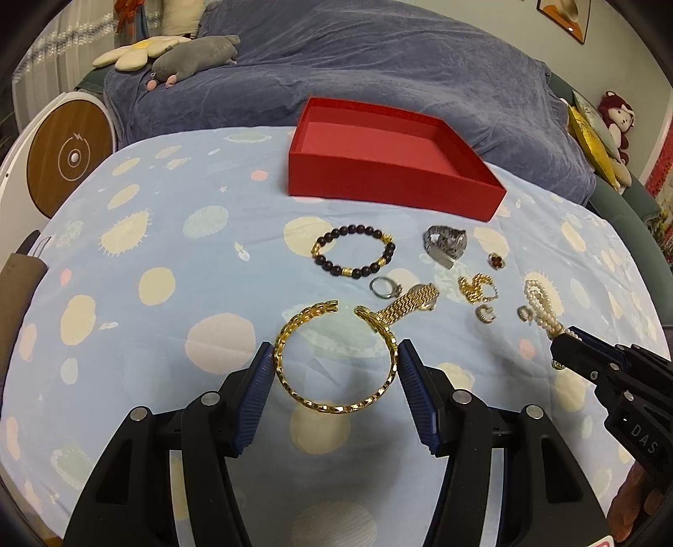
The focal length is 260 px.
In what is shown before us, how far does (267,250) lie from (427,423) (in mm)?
175

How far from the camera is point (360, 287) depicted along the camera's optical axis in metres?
0.196

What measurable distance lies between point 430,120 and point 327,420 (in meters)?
0.481

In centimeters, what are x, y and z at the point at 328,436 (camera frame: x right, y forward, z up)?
(-0.6, 13.0, -8.7)

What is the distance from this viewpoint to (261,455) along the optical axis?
0.386 ft

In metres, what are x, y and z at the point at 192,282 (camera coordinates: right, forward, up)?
(-0.113, 0.179, 0.000)

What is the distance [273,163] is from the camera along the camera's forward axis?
292 mm

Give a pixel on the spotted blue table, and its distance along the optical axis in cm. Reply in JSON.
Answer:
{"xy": [147, 261], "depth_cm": 18.5}

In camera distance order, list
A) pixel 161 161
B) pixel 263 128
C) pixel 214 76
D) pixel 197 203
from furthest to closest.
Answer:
pixel 214 76 > pixel 263 128 > pixel 161 161 > pixel 197 203

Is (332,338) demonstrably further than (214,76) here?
No

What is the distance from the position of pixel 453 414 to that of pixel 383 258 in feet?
0.508

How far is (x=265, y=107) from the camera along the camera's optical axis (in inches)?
27.18

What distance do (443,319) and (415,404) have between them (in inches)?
4.49

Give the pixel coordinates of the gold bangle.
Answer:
(336,358)

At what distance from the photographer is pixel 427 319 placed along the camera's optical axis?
7.32 inches

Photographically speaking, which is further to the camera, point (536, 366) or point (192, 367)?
point (536, 366)

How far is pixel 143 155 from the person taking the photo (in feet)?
0.991

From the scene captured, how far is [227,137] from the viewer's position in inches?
13.12

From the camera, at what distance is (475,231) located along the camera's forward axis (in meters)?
0.261
